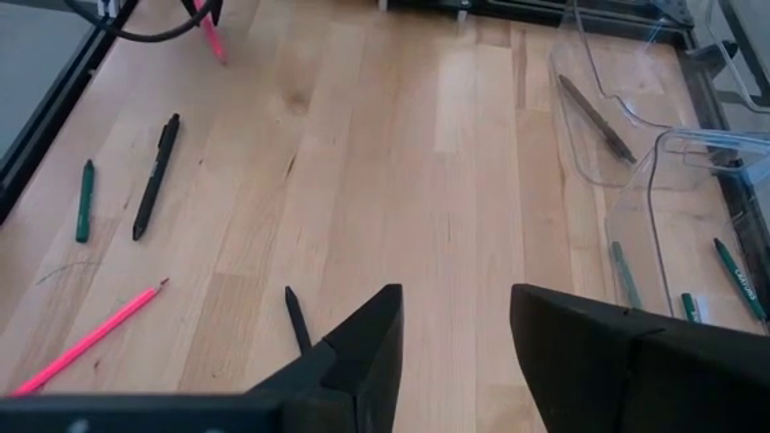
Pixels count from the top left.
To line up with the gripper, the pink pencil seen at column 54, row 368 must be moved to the right in this image.
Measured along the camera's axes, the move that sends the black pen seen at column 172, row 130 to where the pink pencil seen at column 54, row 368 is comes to 0.022m to the left, 0.210m down and 0.115m back.
